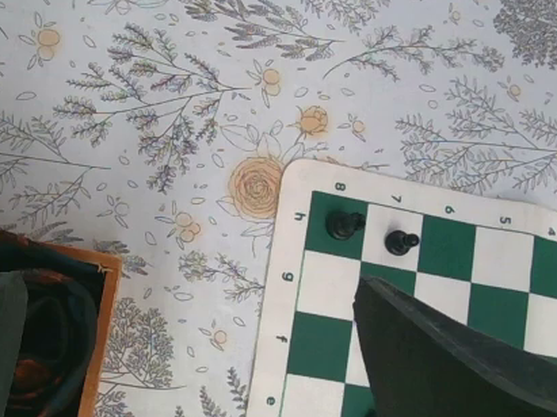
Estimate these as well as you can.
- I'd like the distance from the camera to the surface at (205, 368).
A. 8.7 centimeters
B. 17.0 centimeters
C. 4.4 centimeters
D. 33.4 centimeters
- D. 33.4 centimeters
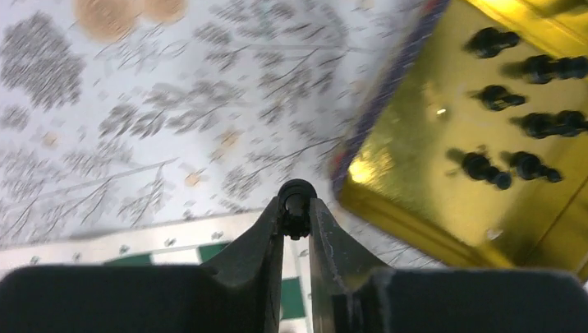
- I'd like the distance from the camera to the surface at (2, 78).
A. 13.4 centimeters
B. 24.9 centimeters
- B. 24.9 centimeters
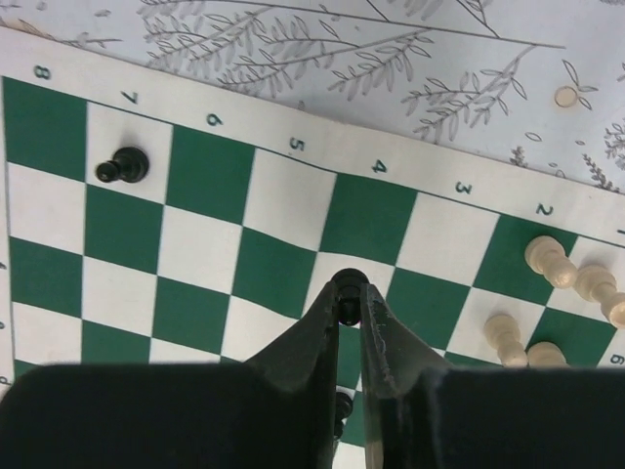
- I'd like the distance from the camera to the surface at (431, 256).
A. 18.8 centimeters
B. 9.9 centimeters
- A. 18.8 centimeters
